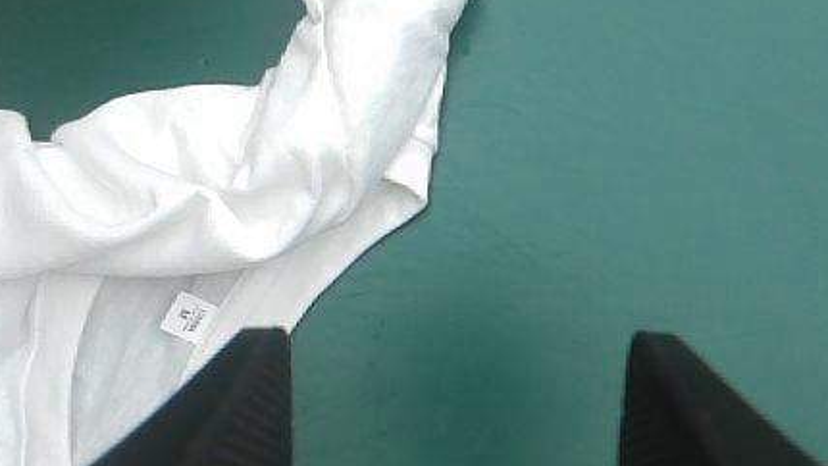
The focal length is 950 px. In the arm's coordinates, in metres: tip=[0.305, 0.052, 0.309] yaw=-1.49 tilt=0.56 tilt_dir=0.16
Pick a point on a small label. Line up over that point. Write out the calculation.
Small label: at (187, 314)
Spot straight below the gripper: (475, 362)
Error right in the image ~ -0.102 m
Error up in the image ~ 0.014 m
Image right, in the arm's axes = (cos(yaw), sin(yaw)) = (cos(-1.49), sin(-1.49)) = (0.081, -0.997)
Image up, in the arm's axes = (-sin(yaw), cos(yaw)) = (0.997, 0.081)
Move = error right * image right + error up * image up = -0.102 * (0.081, -0.997) + 0.014 * (0.997, 0.081) = (0.006, 0.103) m
Goal = tip + move = (0.305, 0.052) + (0.006, 0.103) = (0.311, 0.155) m
Length of the move = sqrt(0.006**2 + 0.103**2) = 0.103 m
Lined up before the move (within 0.02 m)? 0.103 >= 0.02, so no
